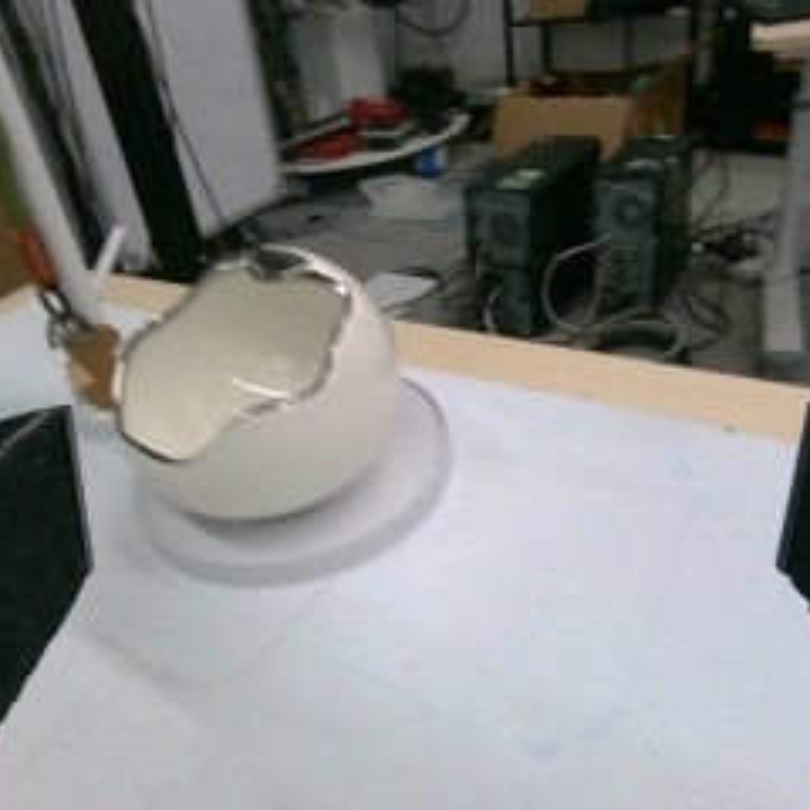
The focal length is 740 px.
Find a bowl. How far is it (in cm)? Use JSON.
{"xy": [258, 383], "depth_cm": 39.4}
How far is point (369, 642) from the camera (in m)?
0.29
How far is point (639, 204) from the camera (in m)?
1.57
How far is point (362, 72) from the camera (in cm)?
305.6
